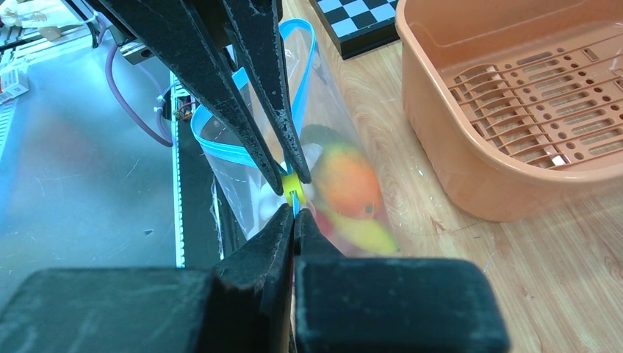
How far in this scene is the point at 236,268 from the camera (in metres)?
0.079

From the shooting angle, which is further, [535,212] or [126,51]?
[535,212]

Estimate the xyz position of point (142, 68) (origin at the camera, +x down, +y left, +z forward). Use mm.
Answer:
(-214, 332, 628)

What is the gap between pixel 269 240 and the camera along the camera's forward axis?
0.339 ft

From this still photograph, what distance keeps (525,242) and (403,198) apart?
0.476 feet

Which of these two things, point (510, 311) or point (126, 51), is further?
point (510, 311)

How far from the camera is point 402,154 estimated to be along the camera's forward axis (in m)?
0.442

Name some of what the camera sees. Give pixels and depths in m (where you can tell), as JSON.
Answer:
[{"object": "yellow slider", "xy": [292, 182], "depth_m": 0.139}, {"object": "orange-green fruit", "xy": [345, 180]}, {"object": "yellow banana", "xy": [361, 234]}, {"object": "bag", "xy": [327, 110]}]

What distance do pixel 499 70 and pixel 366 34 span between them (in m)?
0.209

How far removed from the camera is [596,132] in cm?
39.1

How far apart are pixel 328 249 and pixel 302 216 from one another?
3.9cm

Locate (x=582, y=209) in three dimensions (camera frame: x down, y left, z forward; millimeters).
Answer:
(42, -323, 368)

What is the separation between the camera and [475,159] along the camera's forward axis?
0.890 feet

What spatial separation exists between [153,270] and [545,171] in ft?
0.892

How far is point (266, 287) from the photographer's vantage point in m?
0.063

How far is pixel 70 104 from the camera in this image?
0.620m

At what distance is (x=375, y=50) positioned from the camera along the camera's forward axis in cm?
54.2

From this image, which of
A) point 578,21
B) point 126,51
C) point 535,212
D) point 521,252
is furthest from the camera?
point 578,21
